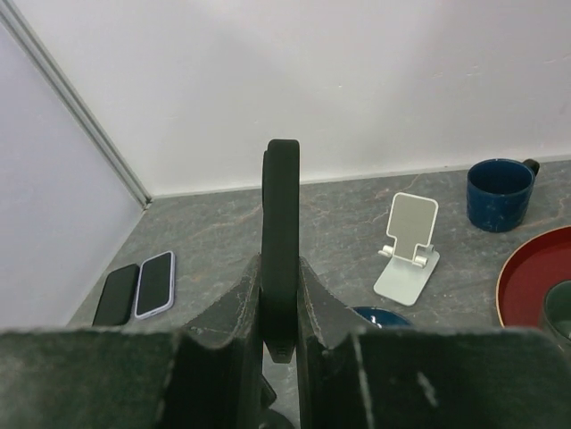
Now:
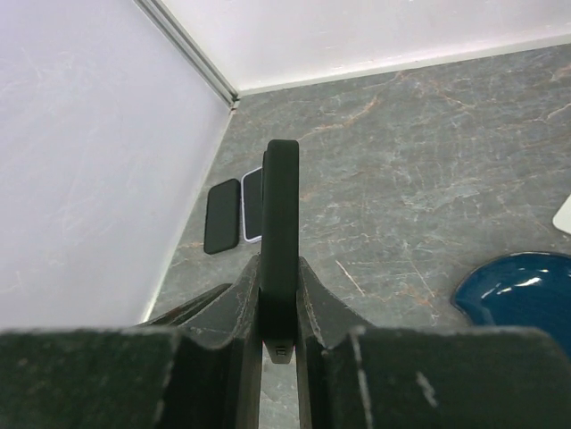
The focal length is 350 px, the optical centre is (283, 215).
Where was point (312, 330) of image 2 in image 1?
on the gripper
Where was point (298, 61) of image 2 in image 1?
[204, 174]
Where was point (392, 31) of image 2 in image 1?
hidden
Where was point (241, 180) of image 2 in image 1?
[141, 265]
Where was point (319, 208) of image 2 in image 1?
[207, 287]
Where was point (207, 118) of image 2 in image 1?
[119, 214]
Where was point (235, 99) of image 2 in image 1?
[148, 202]
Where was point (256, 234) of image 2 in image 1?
[147, 310]
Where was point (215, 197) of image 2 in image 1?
[113, 280]
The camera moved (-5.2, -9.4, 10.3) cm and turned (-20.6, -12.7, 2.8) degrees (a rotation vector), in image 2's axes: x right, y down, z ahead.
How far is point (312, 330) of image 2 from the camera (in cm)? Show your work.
Match in image 1: it moves with the camera, so can't triangulate
Depth ≈ 7.5 cm
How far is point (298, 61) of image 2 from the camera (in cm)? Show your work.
Match in image 1: (204, 174)
Lens distortion: small
With the camera's turn undone = (204, 174) rotated by (20.6, 12.7, -2.8) degrees = (274, 40)
Parallax in x = 274 - 298 = -24 px
Pixels from centre = 274 - 283 = -9 px
Depth = (focal length × move right - pixels from centre × move ahead) / parallax = (350 × (-5.2) - (-9) × 10.3) / (-24) = (-1820 - (-92.7)) / (-24) = -1727.3 / (-24) = 72.0 cm
